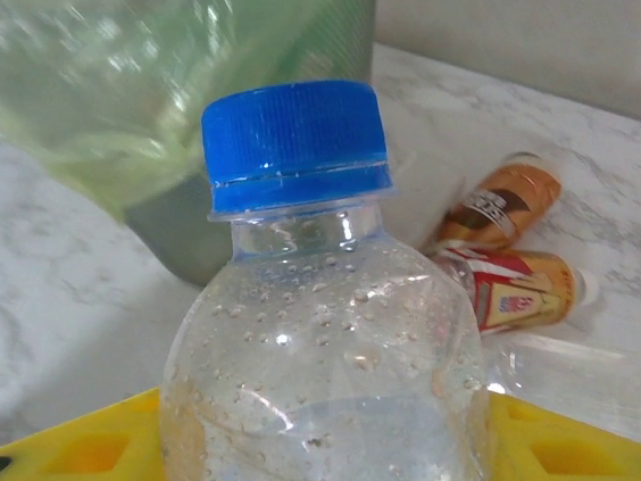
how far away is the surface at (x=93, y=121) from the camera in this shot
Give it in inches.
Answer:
6.5
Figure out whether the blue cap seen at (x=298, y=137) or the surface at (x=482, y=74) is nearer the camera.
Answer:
blue cap seen at (x=298, y=137)
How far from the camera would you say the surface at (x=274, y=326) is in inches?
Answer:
2.5
